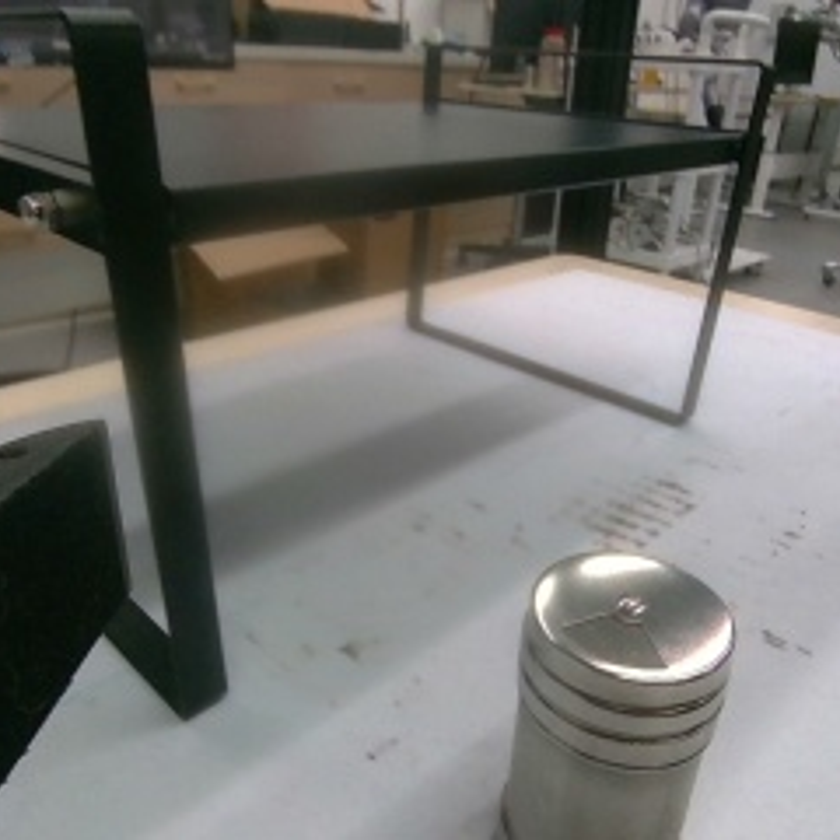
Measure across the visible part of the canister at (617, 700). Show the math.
True size: about 3.8 cm
Edge pixels: (518, 689), (719, 713)
Size in pixels = sqrt((719 - 518)^2 + (713 - 689)^2) = 202 px
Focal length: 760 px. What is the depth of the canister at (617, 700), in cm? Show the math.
Distance from the camera = focal length * true size / size in pixels = 760 * 3.8 / 202 = 14.3 cm
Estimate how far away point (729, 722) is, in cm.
22.9
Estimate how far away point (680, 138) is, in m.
0.334
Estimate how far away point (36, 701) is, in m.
0.072
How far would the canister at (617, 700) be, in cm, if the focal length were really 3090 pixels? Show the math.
Distance from the camera = focal length * true size / size in pixels = 3090 * 3.8 / 202 = 58.1 cm
